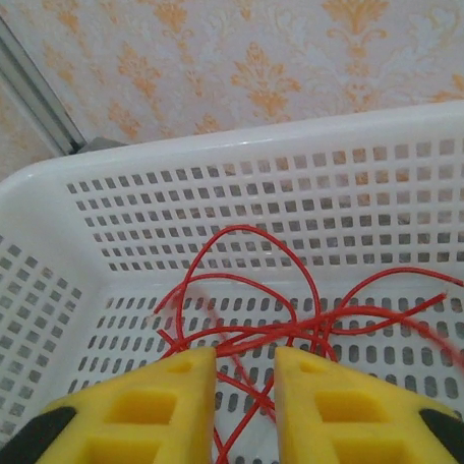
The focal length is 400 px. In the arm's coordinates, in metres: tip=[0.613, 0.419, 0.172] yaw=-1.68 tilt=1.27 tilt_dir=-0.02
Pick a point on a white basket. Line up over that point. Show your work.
White basket: at (37, 295)
Going straight down, the gripper lands: below the image
Gap right in the image ≈ -0.170 m
Gap up in the image ≈ 0.111 m
Image right, in the arm's axes = (cos(yaw), sin(yaw)) = (cos(-1.68), sin(-1.68)) = (-0.109, -0.994)
Image up, in the arm's axes = (-sin(yaw), cos(yaw)) = (0.994, -0.109)
Move = gap right × image right + gap up × image up = -0.170 × (-0.109, -0.994) + 0.111 × (0.994, -0.109) = (0.129, 0.157) m
Target = tip + move = (0.613, 0.419) + (0.129, 0.157) = (0.742, 0.576) m
Distance to move = √(0.129² + 0.157²) = 0.203 m
Lined up before the move (within 0.02 m)? 0.203 ≥ 0.02, so no
